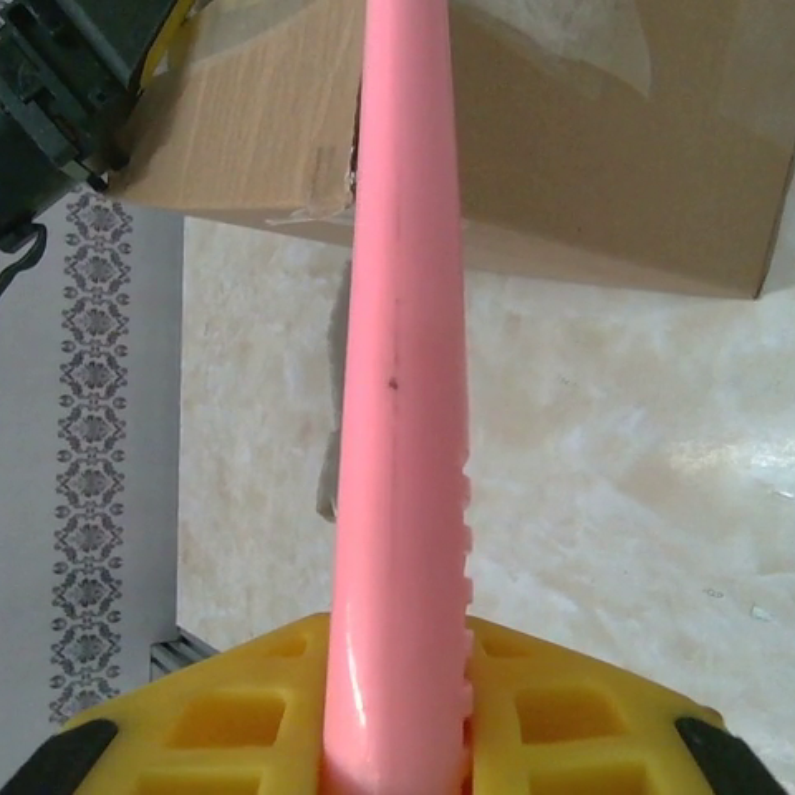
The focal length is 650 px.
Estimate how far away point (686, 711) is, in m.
0.065
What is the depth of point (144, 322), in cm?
75.9
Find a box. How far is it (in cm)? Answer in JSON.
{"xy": [631, 128], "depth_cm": 16.7}
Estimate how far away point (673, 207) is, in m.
0.183
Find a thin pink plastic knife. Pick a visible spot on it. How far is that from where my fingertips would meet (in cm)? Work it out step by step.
Where the fingertips would meet: at (387, 650), depth ≈ 9.3 cm
Thin pink plastic knife: at (399, 691), depth ≈ 5.7 cm
Ahead = object depth - fingertip depth = 5.7 - 9.3 = -3.6 cm
Right of the fingertips ≈ 0.1 cm
Down from the fingertips ≈ -1.0 cm
Total distance = √(ahead² + right² + down²) = √((-3.6)² + 0.1² + (-1.0)²) = 3.7 cm
